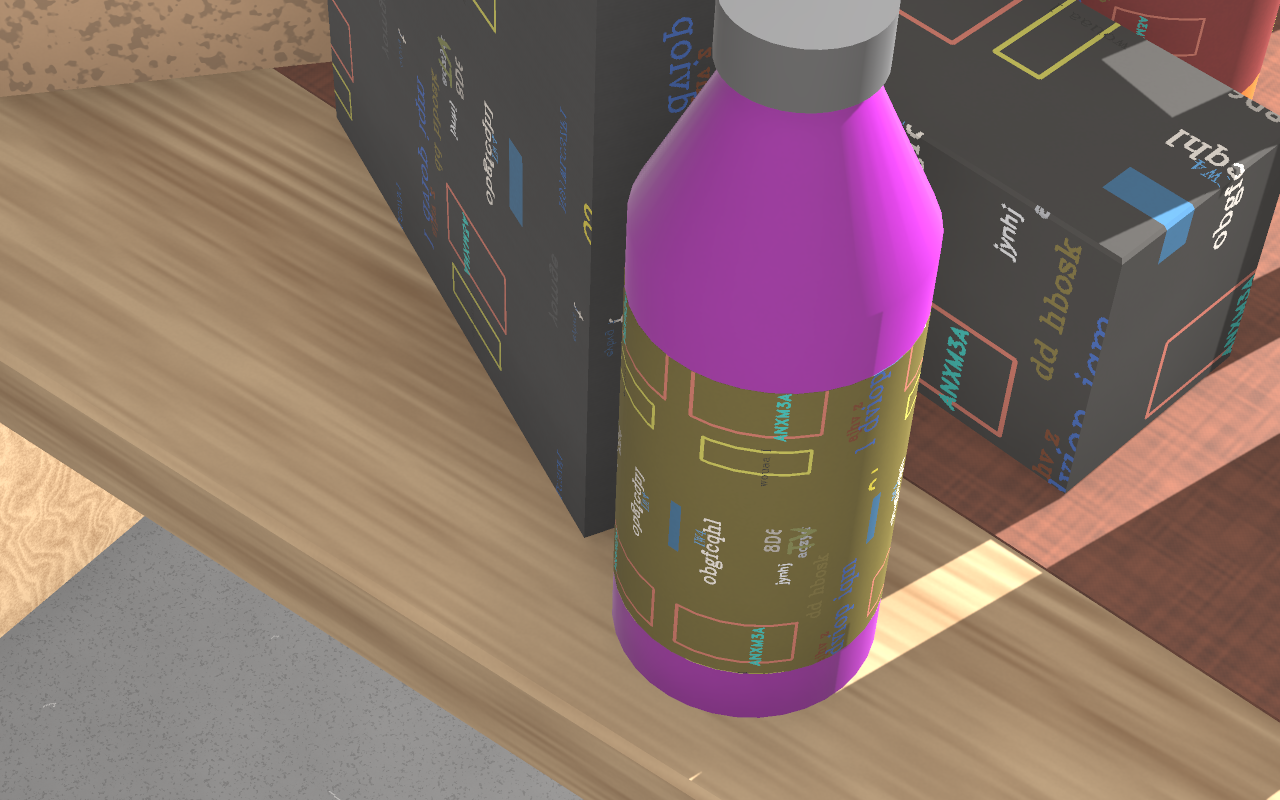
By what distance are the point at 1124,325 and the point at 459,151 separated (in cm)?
14.7

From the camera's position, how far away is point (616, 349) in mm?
469

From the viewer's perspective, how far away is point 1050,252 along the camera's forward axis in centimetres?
48.3

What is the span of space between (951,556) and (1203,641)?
56 millimetres

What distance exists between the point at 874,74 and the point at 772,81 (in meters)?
0.017

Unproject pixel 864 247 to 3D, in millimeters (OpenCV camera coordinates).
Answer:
(38, -26, 394)

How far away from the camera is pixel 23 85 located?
1.978ft

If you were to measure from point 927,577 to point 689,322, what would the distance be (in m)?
0.126

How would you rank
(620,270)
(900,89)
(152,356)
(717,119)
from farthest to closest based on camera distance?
(152,356) → (900,89) → (620,270) → (717,119)

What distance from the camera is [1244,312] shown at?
56.4cm

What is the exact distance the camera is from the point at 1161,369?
522mm

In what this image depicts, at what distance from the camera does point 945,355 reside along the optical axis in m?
0.527

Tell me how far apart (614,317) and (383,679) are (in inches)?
38.67

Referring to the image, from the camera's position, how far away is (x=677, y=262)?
0.400 m

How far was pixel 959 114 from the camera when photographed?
499 millimetres

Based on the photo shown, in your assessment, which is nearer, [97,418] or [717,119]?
[717,119]

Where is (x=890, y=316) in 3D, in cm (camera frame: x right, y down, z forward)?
(4.3, -1.4, 40.3)

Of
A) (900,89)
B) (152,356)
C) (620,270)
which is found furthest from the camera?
(152,356)

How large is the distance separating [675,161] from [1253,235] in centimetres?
17.4

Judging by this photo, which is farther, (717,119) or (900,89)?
(900,89)

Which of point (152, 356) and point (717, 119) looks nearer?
point (717, 119)

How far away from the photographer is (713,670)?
46.8cm

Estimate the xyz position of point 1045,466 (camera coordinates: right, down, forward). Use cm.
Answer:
(9.0, 1.5, 52.1)
